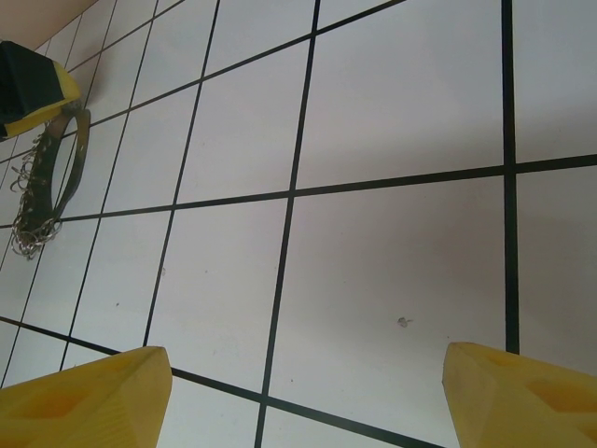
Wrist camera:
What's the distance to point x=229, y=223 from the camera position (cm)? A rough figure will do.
Depth: 21 centimetres.
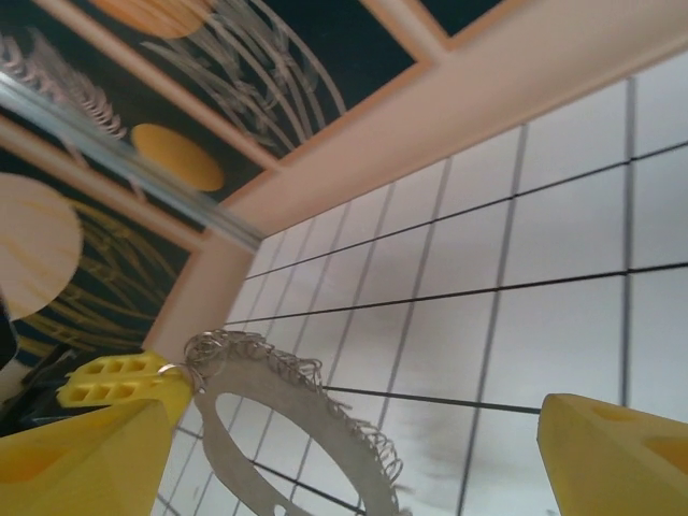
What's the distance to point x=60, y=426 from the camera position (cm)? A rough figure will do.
Depth: 8 centimetres.
